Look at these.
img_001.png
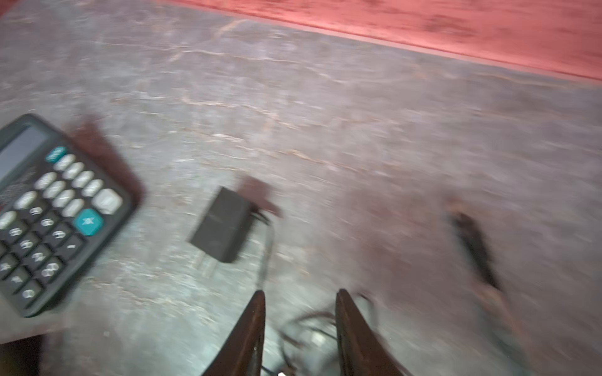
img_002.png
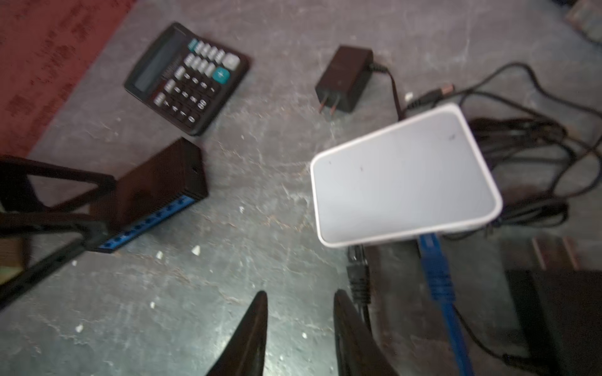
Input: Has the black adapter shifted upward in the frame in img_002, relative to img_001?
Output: yes
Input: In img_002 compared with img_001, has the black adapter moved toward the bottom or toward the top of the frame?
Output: toward the top
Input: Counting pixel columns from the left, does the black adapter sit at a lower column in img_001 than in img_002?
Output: yes
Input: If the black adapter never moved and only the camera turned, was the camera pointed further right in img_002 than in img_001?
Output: no
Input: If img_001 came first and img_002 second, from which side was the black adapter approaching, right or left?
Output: left
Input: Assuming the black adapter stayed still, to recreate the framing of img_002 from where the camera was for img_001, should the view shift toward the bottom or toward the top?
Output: toward the bottom
